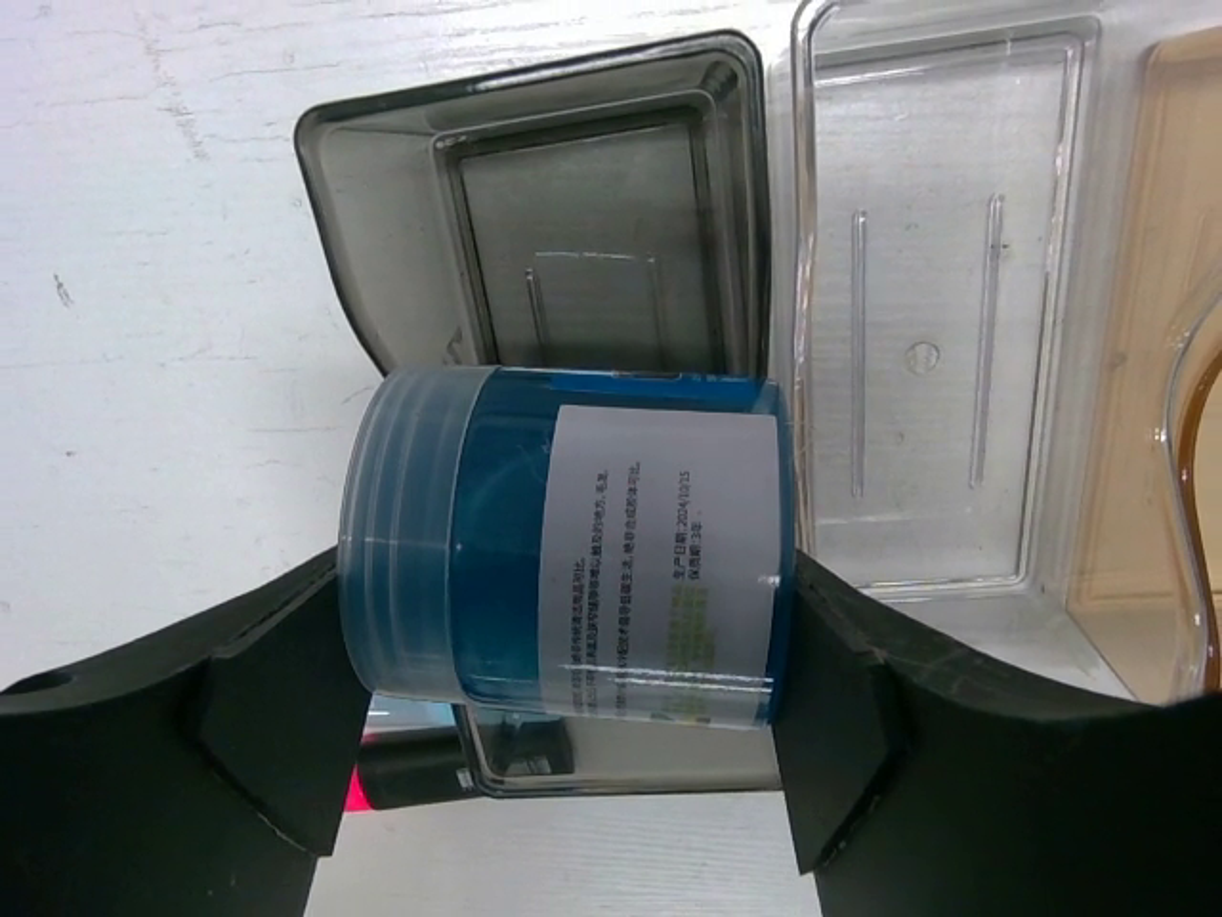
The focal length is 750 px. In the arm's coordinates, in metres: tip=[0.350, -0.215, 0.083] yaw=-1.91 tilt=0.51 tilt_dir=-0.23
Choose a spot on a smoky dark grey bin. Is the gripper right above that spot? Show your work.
Smoky dark grey bin: pixel (556, 191)
Spot straight below the gripper: (569, 550)
Error right in the picture ≈ -0.009 m
Error up in the picture ≈ 0.066 m
Picture right, in the arm's axes = (cos(yaw), sin(yaw)) = (cos(-1.91), sin(-1.91)) = (-0.333, -0.943)
Picture up, in the arm's axes = (-sin(yaw), cos(yaw)) = (0.943, -0.333)
Move = error right × picture right + error up × picture up = -0.009 × (-0.333, -0.943) + 0.066 × (0.943, -0.333) = (0.065, -0.013) m
New position = tip + move = (0.350, -0.215) + (0.065, -0.013) = (0.415, -0.228) m
Length of the move = √(0.065² + (-0.013)²) = 0.066 m
Lined up (within 0.02 m)? 0.066 ≥ 0.02, so no
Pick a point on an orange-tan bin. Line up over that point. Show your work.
Orange-tan bin: pixel (1165, 383)
Spot straight below the gripper: (569, 550)
Error right in the picture ≈ 0.149 m
Error up in the picture ≈ 0.020 m
Picture right, in the arm's axes = (cos(yaw), sin(yaw)) = (cos(-1.91), sin(-1.91)) = (-0.333, -0.943)
Picture up, in the arm's axes = (-sin(yaw), cos(yaw)) = (0.943, -0.333)
Move = error right × picture right + error up × picture up = 0.149 × (-0.333, -0.943) + 0.020 × (0.943, -0.333) = (-0.031, -0.147) m
New position = tip + move = (0.350, -0.215) + (-0.031, -0.147) = (0.319, -0.362) m
Length of the move = √((-0.031)² + (-0.147)²) = 0.150 m
Already lined up (within 0.02 m)? 0.150 ≥ 0.02, so no
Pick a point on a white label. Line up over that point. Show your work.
White label: pixel (575, 554)
Spot straight below the gripper: (569, 550)
Error right in the picture ≈ 0.004 m
Error up in the picture ≈ 0.017 m
Picture right, in the arm's axes = (cos(yaw), sin(yaw)) = (cos(-1.91), sin(-1.91)) = (-0.333, -0.943)
Picture up, in the arm's axes = (-sin(yaw), cos(yaw)) = (0.943, -0.333)
Move = error right × picture right + error up × picture up = 0.004 × (-0.333, -0.943) + 0.017 × (0.943, -0.333) = (0.015, -0.009) m
New position = tip + move = (0.350, -0.215) + (0.015, -0.009) = (0.365, -0.224) m
Length of the move = √(0.015² + (-0.009)²) = 0.017 m
Already lined up (within 0.02 m)? 0.017 < 0.02, so yes
